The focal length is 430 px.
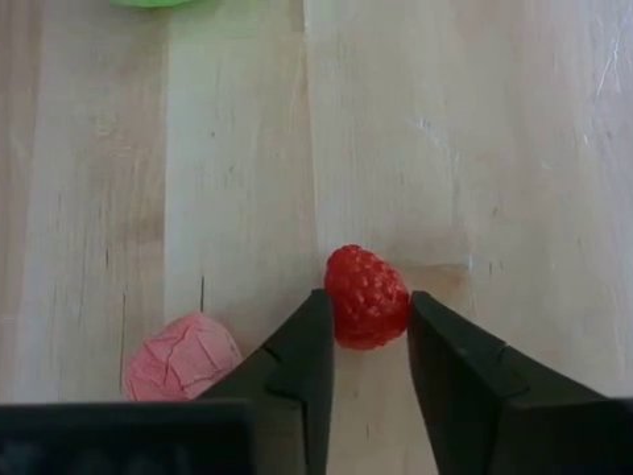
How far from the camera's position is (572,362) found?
4.48 inches

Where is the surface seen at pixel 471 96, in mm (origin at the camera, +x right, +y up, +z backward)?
(48, 44, -131)

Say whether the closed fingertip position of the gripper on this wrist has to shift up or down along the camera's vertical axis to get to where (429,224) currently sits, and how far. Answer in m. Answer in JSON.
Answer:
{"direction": "up", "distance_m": 0.022}

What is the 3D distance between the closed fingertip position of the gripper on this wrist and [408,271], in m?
0.02

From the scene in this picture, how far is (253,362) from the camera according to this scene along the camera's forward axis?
0.07 metres

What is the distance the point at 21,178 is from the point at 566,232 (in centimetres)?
16.8

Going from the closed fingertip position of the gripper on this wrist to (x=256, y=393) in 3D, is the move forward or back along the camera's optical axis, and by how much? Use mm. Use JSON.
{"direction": "back", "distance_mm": 48}

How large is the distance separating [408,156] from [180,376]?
8.7cm

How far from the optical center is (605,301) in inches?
4.57

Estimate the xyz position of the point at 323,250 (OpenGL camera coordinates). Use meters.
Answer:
(0.002, -0.004, -0.126)

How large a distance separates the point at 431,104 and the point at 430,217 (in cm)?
3.6

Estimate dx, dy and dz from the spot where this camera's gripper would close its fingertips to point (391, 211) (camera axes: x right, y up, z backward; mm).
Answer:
(6, 26, -18)

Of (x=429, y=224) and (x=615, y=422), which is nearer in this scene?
(x=615, y=422)

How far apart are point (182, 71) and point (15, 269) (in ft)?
0.26

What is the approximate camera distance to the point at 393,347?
119mm

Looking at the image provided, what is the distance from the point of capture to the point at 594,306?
0.381 ft

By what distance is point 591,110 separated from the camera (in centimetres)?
12.7

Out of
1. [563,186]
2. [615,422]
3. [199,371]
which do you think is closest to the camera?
[615,422]

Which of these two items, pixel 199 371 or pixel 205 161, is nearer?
pixel 199 371

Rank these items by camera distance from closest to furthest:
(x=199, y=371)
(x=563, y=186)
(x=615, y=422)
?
1. (x=615, y=422)
2. (x=199, y=371)
3. (x=563, y=186)

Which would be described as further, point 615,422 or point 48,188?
point 48,188

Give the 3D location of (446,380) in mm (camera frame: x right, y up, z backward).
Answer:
(25, -27, -80)

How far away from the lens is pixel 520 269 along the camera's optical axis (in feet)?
0.39

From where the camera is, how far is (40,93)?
0.477 feet

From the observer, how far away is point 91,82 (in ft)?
0.47

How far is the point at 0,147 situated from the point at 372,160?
120mm

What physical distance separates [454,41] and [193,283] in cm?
11.1
